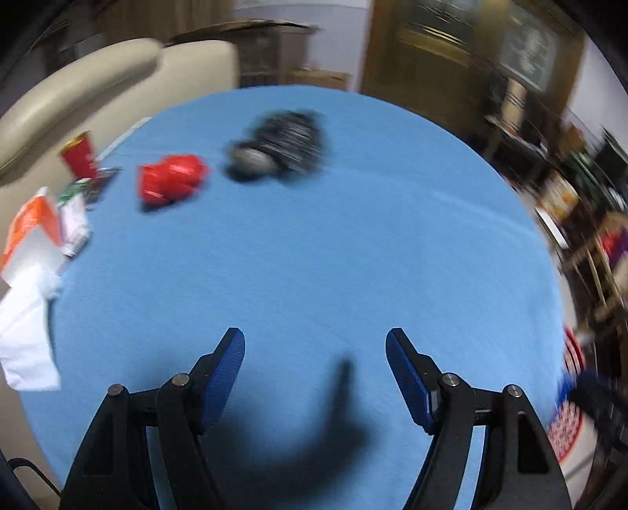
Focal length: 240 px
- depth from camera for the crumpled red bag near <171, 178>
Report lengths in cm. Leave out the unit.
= 19.8
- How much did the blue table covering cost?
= I can't tell its price from the photo.
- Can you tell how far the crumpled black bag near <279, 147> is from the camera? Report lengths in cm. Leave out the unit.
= 23.4
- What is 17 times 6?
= 17 times 6 is 102.
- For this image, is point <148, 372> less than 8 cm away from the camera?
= no
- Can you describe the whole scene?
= A rounded blue tabletop fills most of the view, with a crumpled red item and a crumpled black item near the far side and some packaging and white tissue along the left edge. A cream padded seat curves around the left, and a cluttered room with a wooden door is blurred in the background. Two black gripper arms with blue pads reach in from the bottom.
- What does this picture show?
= It shows a round table with a blue covering and a few small items on it, with two dark gripper jaws in the foreground.
